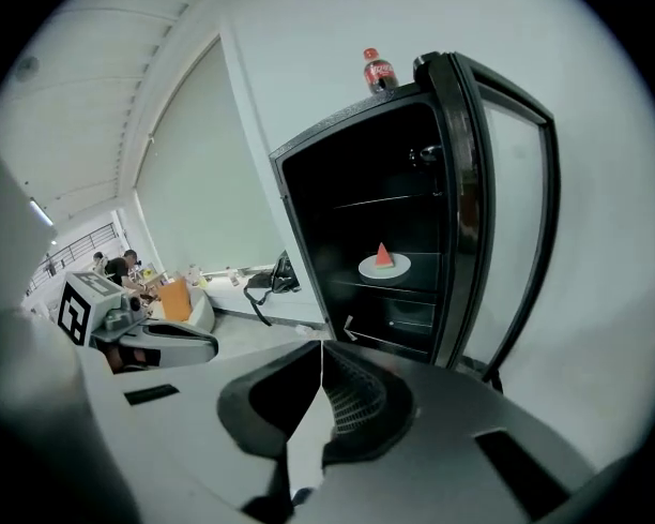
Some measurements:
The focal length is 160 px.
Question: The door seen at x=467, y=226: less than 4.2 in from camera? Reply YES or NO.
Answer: NO

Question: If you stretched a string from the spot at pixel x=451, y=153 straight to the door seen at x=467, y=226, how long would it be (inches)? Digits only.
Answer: 4.1

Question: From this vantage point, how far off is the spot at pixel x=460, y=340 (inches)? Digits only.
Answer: 10.2

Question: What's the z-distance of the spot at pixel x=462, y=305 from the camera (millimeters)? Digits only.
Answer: 230

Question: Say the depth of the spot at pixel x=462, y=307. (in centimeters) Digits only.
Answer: 23.1

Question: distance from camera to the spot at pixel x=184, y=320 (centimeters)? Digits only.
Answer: 128.5

